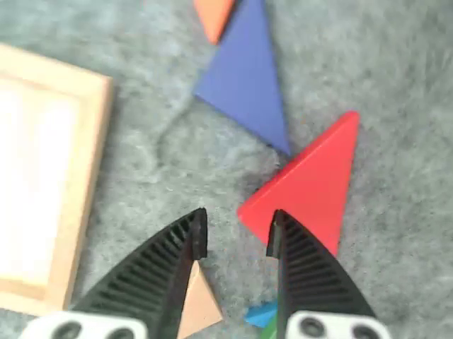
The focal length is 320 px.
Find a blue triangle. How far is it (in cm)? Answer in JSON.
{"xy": [239, 82], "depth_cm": 12.7}
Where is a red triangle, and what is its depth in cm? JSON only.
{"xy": [308, 188], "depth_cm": 14.1}
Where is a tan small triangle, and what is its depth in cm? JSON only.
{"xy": [202, 312], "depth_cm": 15.6}
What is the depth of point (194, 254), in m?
0.111
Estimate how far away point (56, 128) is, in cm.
13.7
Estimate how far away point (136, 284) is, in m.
0.087
